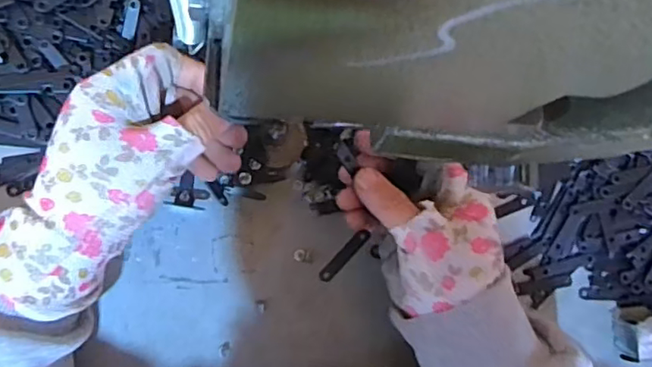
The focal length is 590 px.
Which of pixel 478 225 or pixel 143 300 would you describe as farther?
pixel 143 300

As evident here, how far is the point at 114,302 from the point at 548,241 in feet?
0.991

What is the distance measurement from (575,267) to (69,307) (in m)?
0.339

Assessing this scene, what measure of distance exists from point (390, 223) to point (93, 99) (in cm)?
17.0

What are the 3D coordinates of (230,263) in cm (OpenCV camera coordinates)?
(-6.3, 5.2, 38.5)

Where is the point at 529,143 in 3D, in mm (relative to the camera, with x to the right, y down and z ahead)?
(67, -13, 196)

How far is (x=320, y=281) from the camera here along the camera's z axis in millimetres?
399

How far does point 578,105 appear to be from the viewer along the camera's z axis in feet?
0.605

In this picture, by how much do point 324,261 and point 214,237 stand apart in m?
0.075

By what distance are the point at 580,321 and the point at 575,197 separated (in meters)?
0.089

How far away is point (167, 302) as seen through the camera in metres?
0.377

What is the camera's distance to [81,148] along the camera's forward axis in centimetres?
27.9

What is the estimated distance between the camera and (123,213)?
28.7cm

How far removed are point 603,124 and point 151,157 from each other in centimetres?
20.2

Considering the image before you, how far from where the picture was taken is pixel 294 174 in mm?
404

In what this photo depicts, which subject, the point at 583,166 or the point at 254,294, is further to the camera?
the point at 583,166

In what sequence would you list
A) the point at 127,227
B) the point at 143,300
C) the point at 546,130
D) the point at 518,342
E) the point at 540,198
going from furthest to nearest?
the point at 540,198 → the point at 143,300 → the point at 518,342 → the point at 127,227 → the point at 546,130

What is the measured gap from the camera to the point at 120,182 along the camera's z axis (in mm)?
281

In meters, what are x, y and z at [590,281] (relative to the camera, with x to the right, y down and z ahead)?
(0.191, 0.071, 0.432)

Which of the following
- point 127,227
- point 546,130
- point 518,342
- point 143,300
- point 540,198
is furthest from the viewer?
point 540,198

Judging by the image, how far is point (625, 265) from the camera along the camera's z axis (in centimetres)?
43.7

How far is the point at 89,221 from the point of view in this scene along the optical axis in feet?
0.921

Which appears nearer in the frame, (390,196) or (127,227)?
(127,227)
